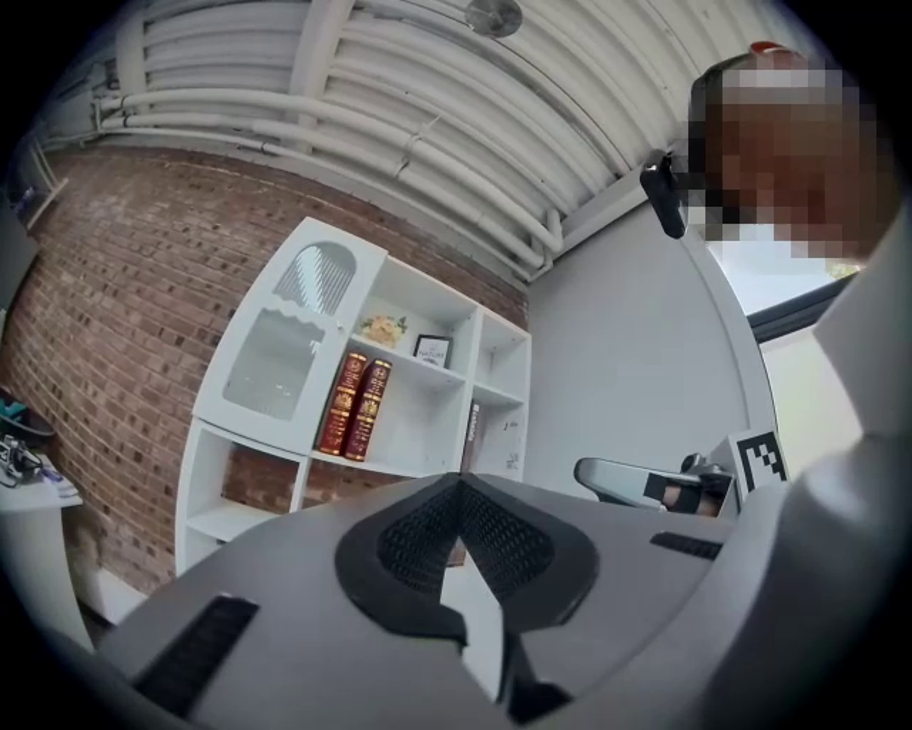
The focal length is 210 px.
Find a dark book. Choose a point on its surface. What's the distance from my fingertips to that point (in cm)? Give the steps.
Where the fingertips would meet: pixel (470, 464), depth ≈ 11.0 cm
Dark book: pixel (372, 388), depth ≈ 55.1 cm
Forward = object depth - fingertip depth = 55.1 - 11.0 = 44.1 cm
Right of the fingertips ≈ -23.0 cm
Down from the fingertips ≈ 0.9 cm
Total distance = √(forward² + right² + down²) = √(44.1² + (-23.0)² + 0.9²) = 49.7 cm
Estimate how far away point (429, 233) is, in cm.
122.9
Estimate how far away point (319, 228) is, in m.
0.56
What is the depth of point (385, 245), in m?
1.04
